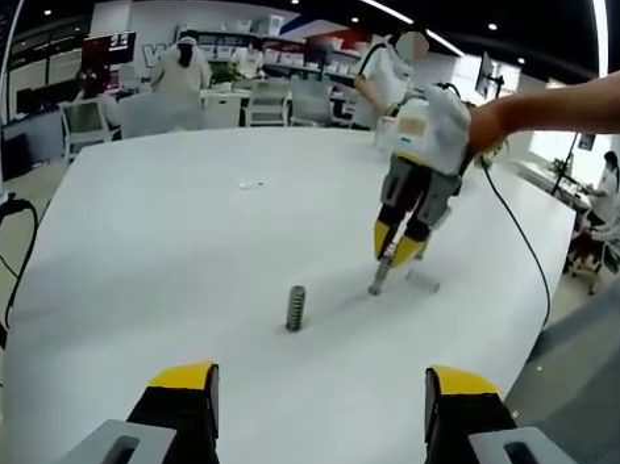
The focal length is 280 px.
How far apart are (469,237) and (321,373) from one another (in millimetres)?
471

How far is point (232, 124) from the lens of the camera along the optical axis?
2.790 meters

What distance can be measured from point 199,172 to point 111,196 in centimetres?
22.2

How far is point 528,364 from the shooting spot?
11.84 inches

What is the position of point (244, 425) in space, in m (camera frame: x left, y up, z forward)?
(0.057, -0.159, 0.186)

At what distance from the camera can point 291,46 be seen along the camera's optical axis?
4970 mm

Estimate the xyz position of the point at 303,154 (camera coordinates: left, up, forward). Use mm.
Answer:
(22, 244, 855)

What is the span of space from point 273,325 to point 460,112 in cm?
27.6

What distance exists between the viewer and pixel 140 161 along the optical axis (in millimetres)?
661

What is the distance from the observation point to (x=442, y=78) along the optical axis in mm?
5075

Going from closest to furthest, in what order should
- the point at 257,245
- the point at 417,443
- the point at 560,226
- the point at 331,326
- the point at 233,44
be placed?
the point at 417,443
the point at 331,326
the point at 257,245
the point at 560,226
the point at 233,44

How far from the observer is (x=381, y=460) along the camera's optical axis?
6.61 inches

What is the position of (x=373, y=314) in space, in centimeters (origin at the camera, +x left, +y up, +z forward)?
(-7.6, -10.0, 31.9)

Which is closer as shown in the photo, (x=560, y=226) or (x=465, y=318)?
(x=465, y=318)

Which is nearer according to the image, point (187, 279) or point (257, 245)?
point (187, 279)

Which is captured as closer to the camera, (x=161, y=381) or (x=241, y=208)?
(x=161, y=381)

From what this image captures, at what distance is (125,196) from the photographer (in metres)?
0.484

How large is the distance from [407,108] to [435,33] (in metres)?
6.227

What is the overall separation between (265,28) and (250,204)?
5.923 m

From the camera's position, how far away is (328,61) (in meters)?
3.645

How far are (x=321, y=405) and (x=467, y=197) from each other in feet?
2.632

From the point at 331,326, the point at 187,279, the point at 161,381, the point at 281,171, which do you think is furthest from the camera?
the point at 281,171

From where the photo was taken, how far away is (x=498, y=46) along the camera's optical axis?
3460 millimetres
